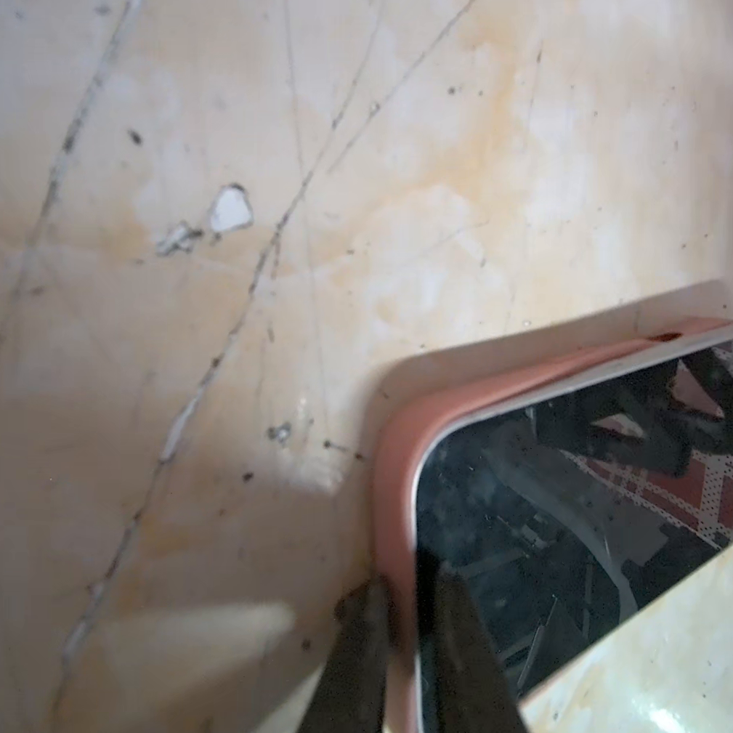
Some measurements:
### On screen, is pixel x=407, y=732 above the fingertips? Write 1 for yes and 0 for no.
0.

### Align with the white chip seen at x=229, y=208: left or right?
Left.

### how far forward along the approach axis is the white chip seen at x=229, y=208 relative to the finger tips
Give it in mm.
Around 16 millimeters.

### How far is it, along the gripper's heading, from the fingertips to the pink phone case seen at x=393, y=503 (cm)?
Around 0.7 centimeters.

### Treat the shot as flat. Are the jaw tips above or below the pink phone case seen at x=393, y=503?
Below.

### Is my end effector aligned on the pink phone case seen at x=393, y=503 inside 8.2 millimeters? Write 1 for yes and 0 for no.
0

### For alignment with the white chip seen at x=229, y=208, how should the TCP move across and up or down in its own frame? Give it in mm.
27 millimeters to the left, 69 millimeters up.

